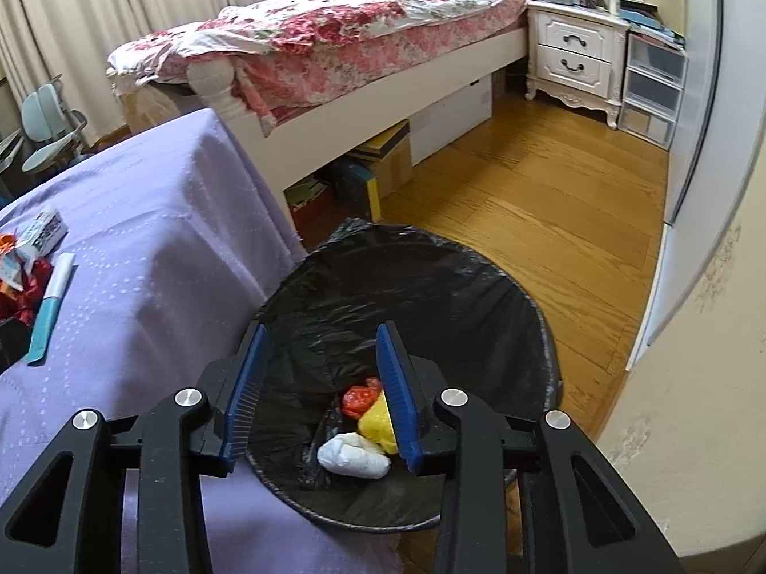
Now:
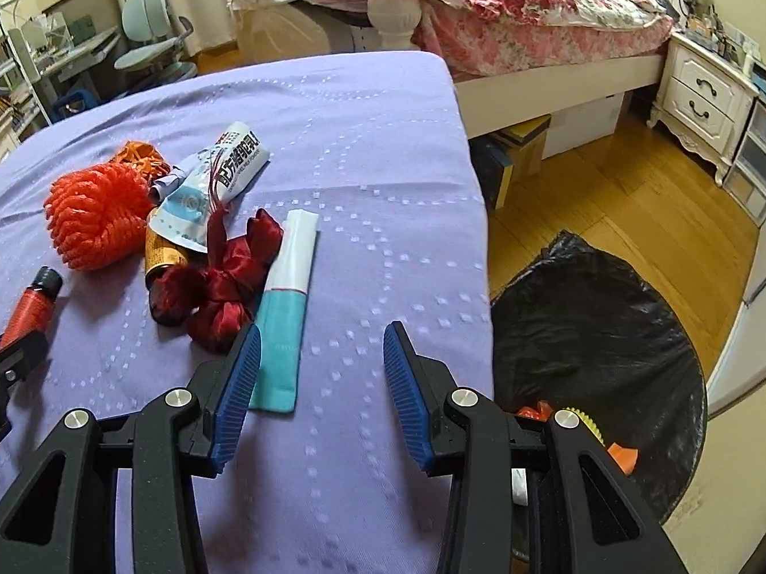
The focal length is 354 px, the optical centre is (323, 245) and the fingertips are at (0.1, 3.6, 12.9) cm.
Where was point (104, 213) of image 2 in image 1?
out of view
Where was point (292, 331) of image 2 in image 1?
[47, 320]
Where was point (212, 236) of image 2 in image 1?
[24, 280]
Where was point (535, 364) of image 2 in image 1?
[349, 345]
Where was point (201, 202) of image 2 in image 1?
[24, 261]
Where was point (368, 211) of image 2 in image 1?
[103, 244]
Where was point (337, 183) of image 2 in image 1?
[95, 232]
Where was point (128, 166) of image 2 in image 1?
out of view
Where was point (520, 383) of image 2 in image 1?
[337, 365]
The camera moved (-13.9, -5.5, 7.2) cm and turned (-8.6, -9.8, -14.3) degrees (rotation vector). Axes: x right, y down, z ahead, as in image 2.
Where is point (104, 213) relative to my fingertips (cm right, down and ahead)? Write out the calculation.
Match in image 1: out of view, so can't triangulate
Depth ~ 15.9 cm
Right of the camera ~ -11.4 cm
Down from the camera ~ -1.7 cm
Offset = (right, down, depth) - fingertips = (-11.4, -1.7, 15.9) - (0.1, 3.6, 12.9) = (-11.5, -5.3, 3.0) cm
Between the fingers? no
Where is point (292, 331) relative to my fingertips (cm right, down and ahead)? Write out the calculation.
Match in image 1: (47, 320)
Lens distortion: too large to triangulate
Depth ~ 13.4 cm
Right of the camera = (x - centre x) * depth / focal length = (292 - 323) * 13.4 / 354 = -1.2 cm
Down from the camera = (y - centre y) * depth / focal length = (331 - 245) * 13.4 / 354 = 3.3 cm
Offset = (right, down, depth) - fingertips = (-1.2, 3.3, 13.4) - (0.1, 3.6, 12.9) = (-1.3, -0.3, 0.5) cm
Between the fingers? maybe
